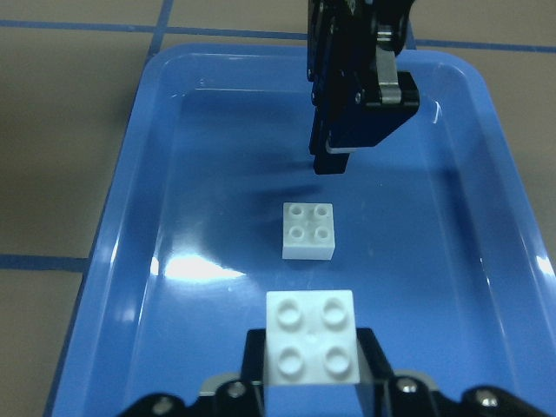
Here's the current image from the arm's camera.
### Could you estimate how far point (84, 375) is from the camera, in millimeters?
I'd say 195 millimeters.

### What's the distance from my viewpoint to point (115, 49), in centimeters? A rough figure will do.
Approximately 36 centimeters.

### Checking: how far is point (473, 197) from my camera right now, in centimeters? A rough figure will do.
I'd estimate 28 centimeters.

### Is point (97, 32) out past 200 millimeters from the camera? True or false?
True.

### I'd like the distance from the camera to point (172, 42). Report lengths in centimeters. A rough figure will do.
Maybe 37 centimeters.

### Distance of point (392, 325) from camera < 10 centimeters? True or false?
False.

